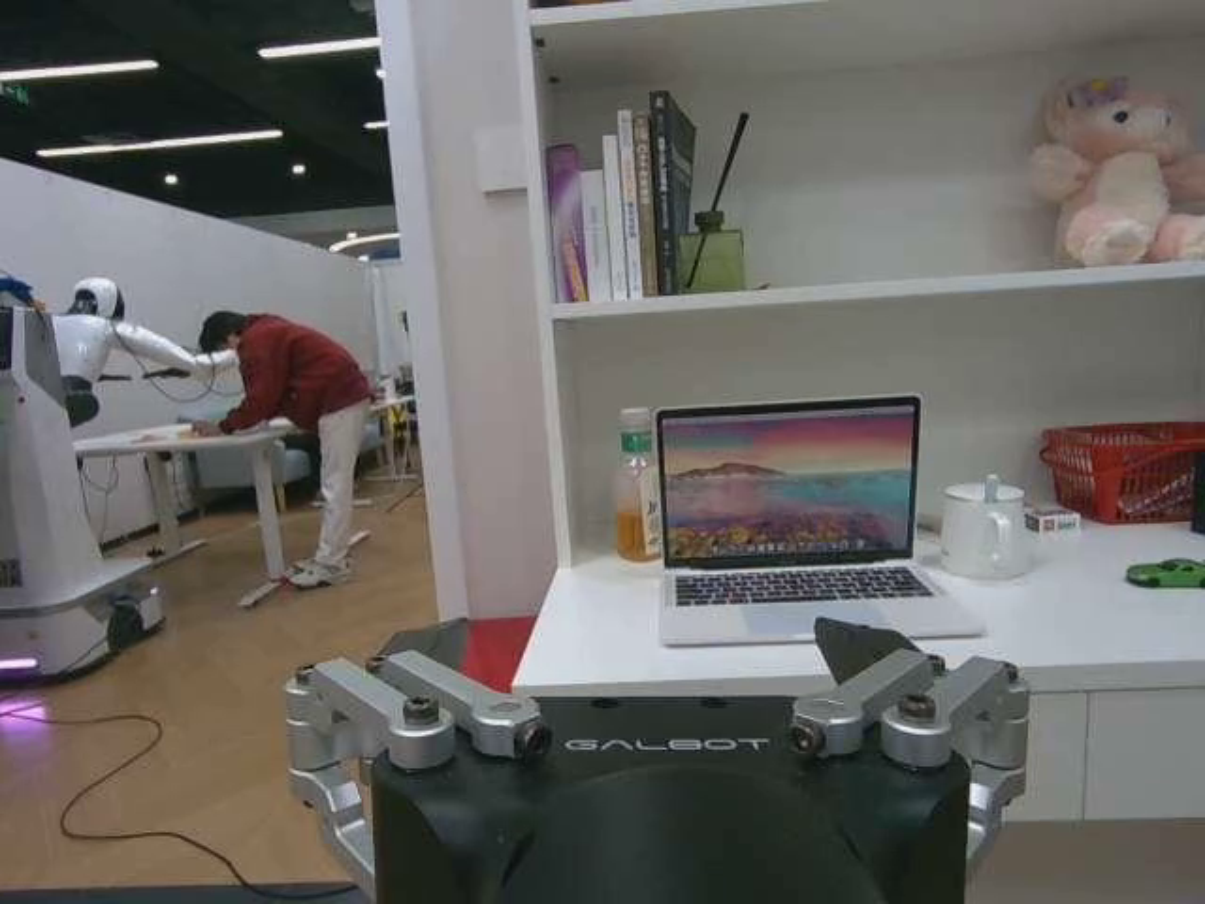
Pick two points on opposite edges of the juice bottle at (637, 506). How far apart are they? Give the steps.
Physical span ≈ 20.0 cm
Edges: (634, 409), (640, 559)
Span in pixels = sqrt((640 - 634)^2 + (559 - 409)^2) = 150 px
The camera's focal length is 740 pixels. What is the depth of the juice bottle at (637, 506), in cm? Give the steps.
Distance from the camera = focal length * physical span / span in pixels = 740 * 20.0 / 150 = 98.7 cm
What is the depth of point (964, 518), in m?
0.84
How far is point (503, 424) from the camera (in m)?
1.21
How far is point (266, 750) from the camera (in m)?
2.03
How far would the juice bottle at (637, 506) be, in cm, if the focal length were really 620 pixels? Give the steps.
Distance from the camera = focal length * physical span / span in pixels = 620 * 20.0 / 150 = 82.7 cm
